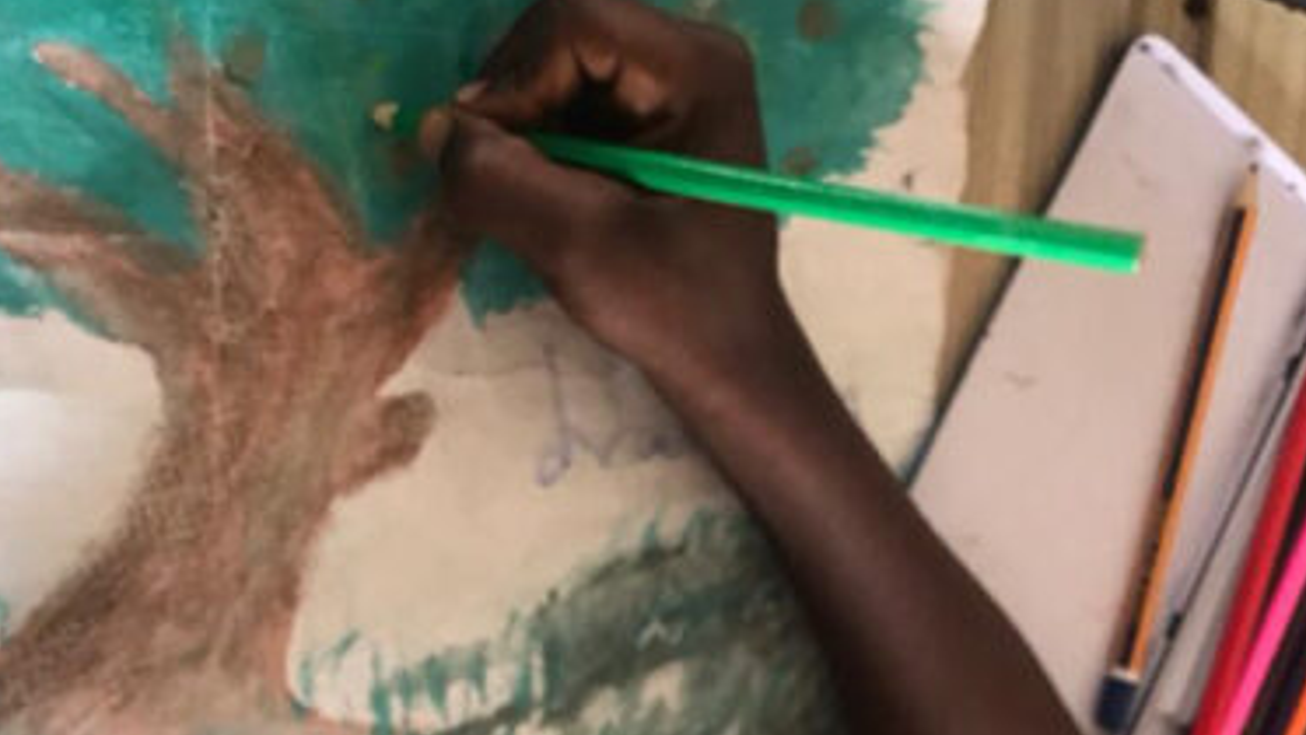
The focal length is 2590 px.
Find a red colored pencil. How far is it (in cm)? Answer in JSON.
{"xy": [1258, 572], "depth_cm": 74.5}
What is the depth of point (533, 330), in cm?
68.9
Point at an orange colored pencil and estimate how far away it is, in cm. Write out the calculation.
Pixel: (1181, 460)
Opposite edges: (1111, 726), (1251, 166)
Apparent span = sqrt((1251 - 1111)^2 + (726 - 166)^2) = 577 px
Real span ≈ 16.6 cm
Distance from the camera = focal length * real span / apparent span = 2590 * 16.6 / 577 = 74.5 cm
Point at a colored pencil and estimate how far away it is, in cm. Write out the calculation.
Pixel: (828, 201)
Opposite edges: (372, 117), (1136, 257)
Apparent span = sqrt((1136 - 372)^2 + (257 - 117)^2) = 777 px
Real span ≈ 17.8 cm
Distance from the camera = focal length * real span / apparent span = 2590 * 17.8 / 777 = 59.3 cm
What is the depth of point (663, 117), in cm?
65.2
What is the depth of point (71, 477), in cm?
65.4
